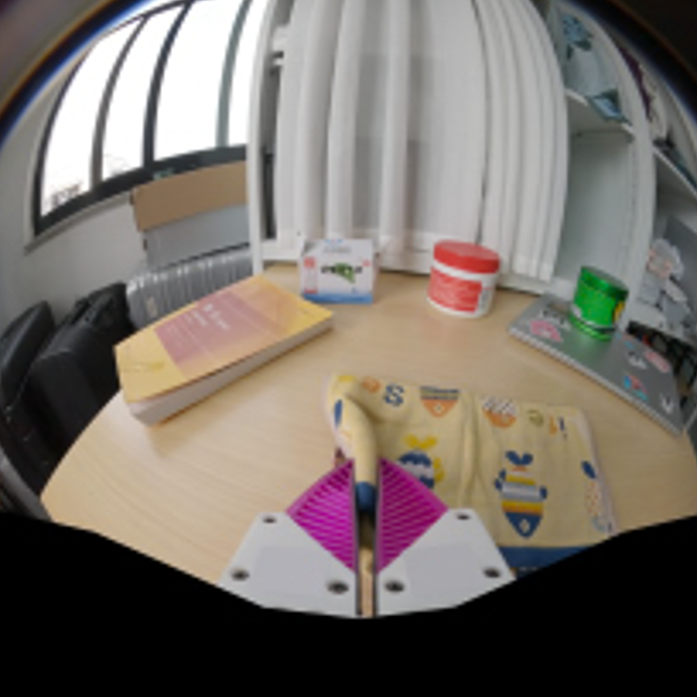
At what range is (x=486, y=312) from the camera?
0.397m

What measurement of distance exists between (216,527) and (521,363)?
1.099ft

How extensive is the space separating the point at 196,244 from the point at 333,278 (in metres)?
0.509

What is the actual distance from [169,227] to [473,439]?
0.784 metres

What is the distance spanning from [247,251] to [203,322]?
49.1cm

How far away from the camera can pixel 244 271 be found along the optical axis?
2.455 feet

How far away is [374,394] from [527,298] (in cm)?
39.4

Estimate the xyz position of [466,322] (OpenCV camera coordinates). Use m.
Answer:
(0.159, -0.035, 0.381)

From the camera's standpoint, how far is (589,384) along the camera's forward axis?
26.6 cm

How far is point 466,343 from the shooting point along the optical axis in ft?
1.111

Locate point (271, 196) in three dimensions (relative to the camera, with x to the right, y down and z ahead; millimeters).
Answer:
(-145, -281, 491)

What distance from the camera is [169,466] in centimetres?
18.6

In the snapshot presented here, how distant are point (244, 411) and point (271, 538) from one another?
17.5 cm

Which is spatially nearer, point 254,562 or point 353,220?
point 254,562

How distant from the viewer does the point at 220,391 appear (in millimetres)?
263

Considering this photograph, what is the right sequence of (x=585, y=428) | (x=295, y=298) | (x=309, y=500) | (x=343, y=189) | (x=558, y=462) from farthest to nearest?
(x=343, y=189)
(x=295, y=298)
(x=585, y=428)
(x=558, y=462)
(x=309, y=500)

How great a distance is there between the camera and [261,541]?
0.079m

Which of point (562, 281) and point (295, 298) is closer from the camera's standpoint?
point (295, 298)

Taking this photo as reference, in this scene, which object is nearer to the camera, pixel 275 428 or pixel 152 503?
pixel 152 503

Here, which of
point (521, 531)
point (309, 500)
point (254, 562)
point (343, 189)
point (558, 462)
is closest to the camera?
point (254, 562)

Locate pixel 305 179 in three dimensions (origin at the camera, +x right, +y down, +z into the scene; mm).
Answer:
(-65, -250, 390)

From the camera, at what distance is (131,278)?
630 mm

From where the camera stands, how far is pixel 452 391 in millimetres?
242
